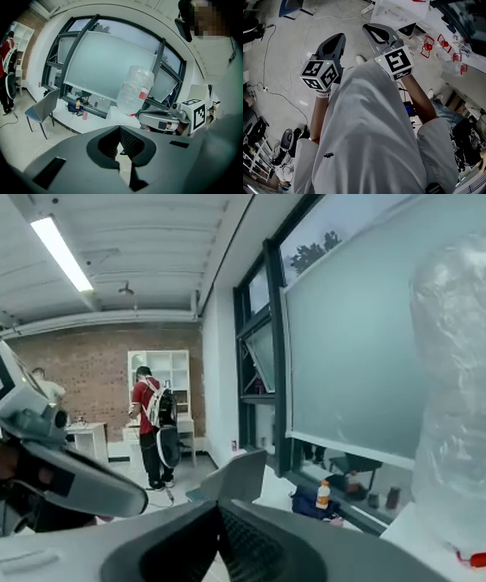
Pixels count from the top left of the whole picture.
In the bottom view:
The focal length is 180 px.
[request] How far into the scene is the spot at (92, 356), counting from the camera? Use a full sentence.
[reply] The spot at (92, 356) sits 249.7 cm from the camera.
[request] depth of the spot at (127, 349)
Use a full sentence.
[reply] The spot at (127, 349) lies at roughly 274.7 cm from the camera.
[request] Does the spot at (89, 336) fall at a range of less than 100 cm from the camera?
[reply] No
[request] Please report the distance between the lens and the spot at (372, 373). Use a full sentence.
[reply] The distance between the lens and the spot at (372, 373) is 87.4 cm.
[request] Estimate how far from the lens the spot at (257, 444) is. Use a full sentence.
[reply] Looking through the camera, the spot at (257, 444) is about 236.3 cm away.
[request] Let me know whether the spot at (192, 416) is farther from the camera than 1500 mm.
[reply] Yes
